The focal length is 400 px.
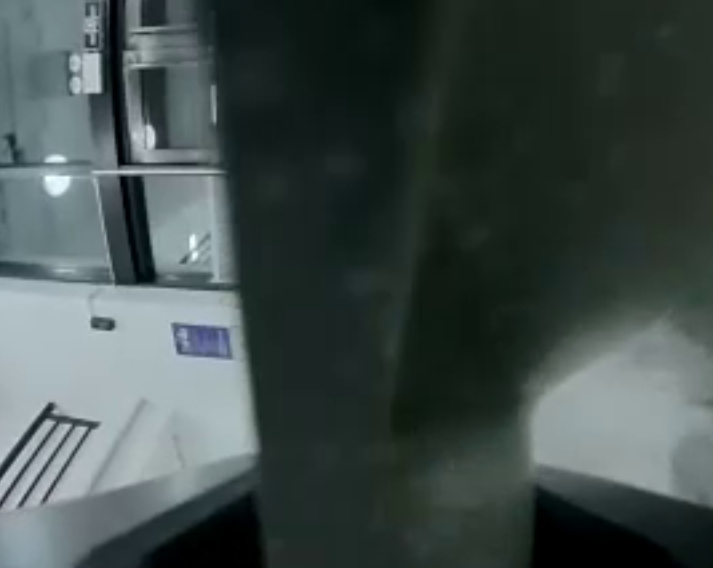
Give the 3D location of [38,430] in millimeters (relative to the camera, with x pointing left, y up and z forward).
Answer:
(2873, -1345, 3061)

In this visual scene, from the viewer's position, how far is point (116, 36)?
89.04 inches

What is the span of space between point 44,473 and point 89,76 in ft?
9.961

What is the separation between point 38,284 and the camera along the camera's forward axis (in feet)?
9.758

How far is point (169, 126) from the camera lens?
8.425ft

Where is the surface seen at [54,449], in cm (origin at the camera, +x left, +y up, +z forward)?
(257.5, -142.6, 291.0)

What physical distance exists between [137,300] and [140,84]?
5.123ft

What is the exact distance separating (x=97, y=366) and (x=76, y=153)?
1.737m

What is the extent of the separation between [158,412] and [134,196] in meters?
1.801

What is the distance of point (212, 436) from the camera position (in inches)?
133.65

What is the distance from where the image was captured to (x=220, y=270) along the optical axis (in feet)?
10.113

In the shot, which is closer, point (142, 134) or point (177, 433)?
point (142, 134)

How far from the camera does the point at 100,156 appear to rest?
8.490 feet

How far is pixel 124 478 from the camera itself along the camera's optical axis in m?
2.603

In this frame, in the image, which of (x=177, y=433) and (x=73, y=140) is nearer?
(x=73, y=140)

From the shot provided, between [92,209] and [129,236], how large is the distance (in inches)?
16.89

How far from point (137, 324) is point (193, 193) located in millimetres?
1091

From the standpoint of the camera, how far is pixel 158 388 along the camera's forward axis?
3166mm

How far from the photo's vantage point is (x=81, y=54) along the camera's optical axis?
88.64 inches

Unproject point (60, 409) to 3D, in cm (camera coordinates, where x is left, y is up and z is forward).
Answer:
(280.3, -120.3, 330.9)
